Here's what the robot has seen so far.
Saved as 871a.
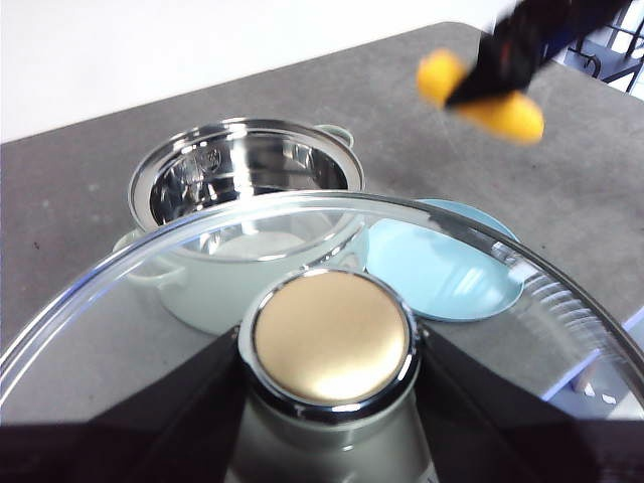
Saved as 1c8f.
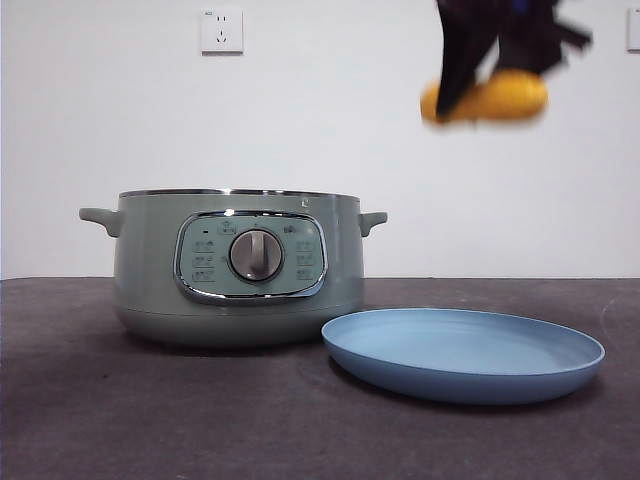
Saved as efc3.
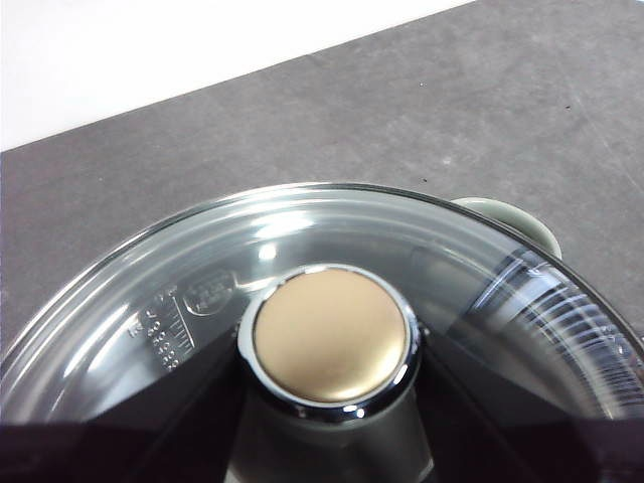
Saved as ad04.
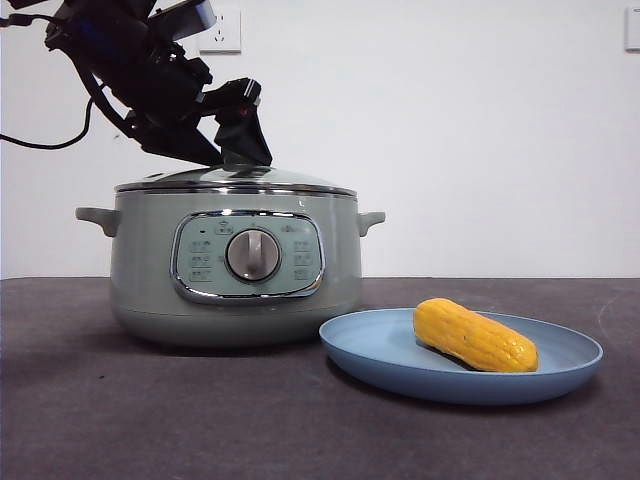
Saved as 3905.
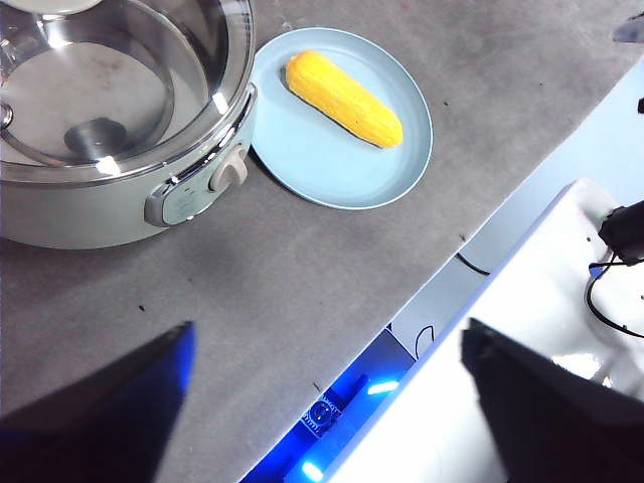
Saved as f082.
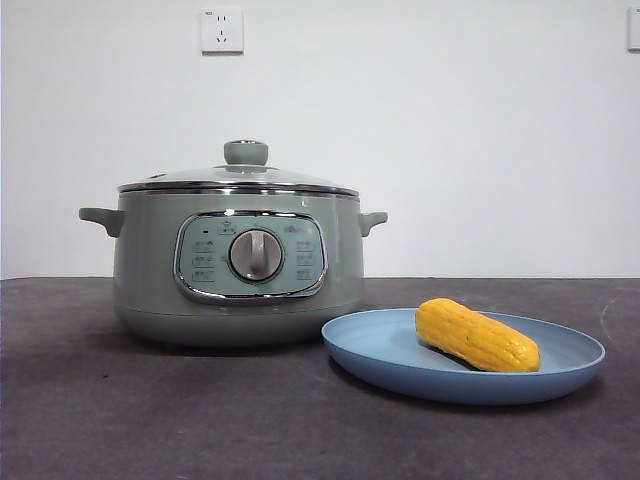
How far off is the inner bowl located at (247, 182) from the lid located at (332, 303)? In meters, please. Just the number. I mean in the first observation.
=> 0.493
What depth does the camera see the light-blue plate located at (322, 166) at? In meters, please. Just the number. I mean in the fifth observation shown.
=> 0.450
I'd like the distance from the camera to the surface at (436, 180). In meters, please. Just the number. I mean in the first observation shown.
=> 0.696
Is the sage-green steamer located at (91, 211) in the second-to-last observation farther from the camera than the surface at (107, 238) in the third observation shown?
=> no
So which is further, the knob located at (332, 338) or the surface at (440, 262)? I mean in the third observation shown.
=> surface at (440, 262)
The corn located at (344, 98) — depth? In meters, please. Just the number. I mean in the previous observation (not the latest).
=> 0.450
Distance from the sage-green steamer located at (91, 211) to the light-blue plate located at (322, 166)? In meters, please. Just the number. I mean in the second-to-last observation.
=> 0.224
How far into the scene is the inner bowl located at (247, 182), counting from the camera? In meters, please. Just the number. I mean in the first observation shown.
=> 0.580
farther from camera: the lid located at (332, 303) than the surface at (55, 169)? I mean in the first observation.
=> no
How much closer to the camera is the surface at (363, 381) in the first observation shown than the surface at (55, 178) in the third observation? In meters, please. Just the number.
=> 0.372
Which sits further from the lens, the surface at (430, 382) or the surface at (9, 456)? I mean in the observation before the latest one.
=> surface at (430, 382)
